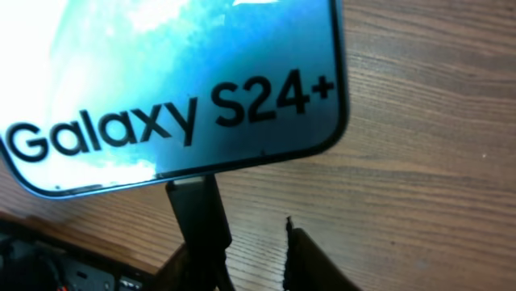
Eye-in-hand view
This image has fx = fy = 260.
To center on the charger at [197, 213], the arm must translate left.
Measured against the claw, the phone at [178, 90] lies left.
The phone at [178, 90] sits 1.9 inches from the camera.
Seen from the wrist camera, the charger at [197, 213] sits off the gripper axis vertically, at 1.2 inches up.
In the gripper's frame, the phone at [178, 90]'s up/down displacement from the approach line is 2.4 inches up.
